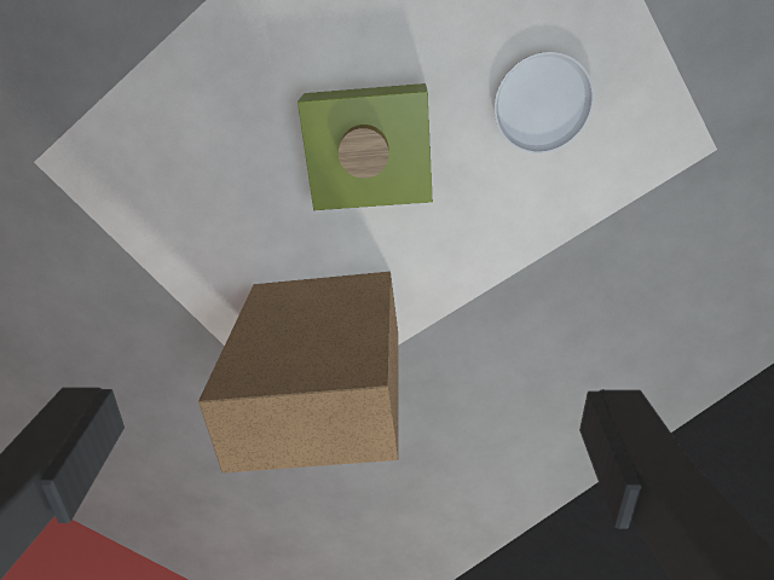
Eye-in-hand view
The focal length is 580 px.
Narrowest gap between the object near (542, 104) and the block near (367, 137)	0.046 m
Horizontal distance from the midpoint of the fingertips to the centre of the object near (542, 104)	0.109 m
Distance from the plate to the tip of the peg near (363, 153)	0.012 m
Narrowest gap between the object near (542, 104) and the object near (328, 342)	0.135 m
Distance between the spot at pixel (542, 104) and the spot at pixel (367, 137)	0.128 m
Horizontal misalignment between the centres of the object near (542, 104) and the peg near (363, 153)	0.125 m
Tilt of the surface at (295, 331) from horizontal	90°
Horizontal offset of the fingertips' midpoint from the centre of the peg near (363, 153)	0.032 m
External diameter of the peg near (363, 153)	0.033 m
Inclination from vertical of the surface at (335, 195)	90°
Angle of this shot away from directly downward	28°
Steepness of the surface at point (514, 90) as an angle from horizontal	0°
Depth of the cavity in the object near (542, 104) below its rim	0.008 m
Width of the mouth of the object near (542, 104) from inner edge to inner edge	0.064 m
